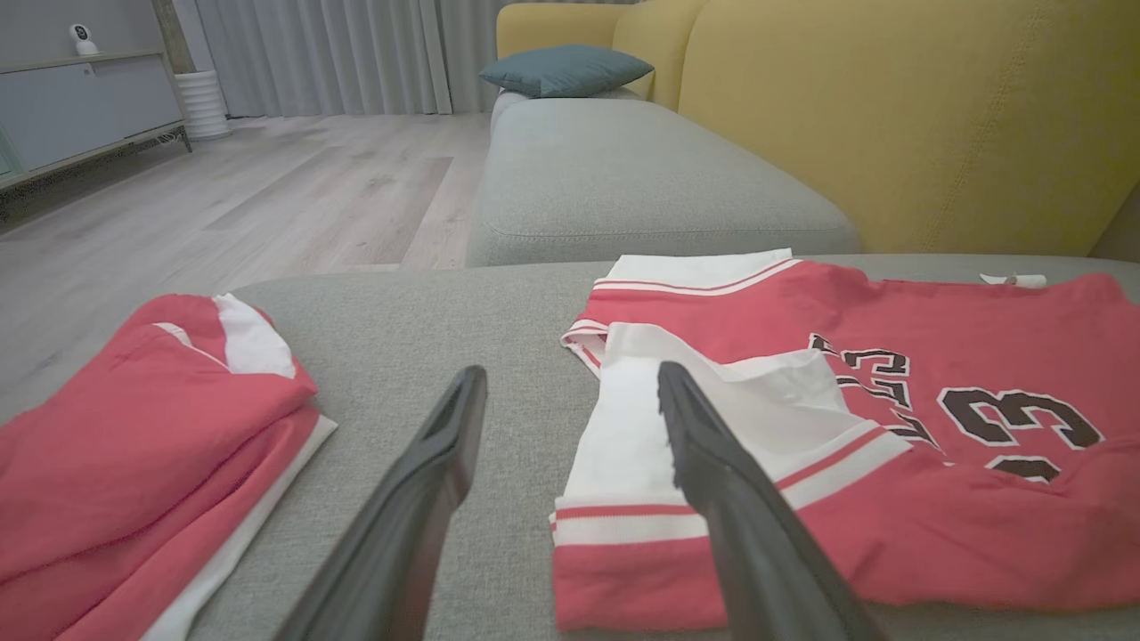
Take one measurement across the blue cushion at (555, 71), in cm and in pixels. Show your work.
Actual span ≈ 65.1 cm
Opposite edges: (480, 73), (653, 69)
Span in pixels = sqrt((653 - 480)^2 + (73 - 69)^2) = 173 px
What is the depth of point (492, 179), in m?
0.731
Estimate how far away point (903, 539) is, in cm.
15.3
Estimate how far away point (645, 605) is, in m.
0.147
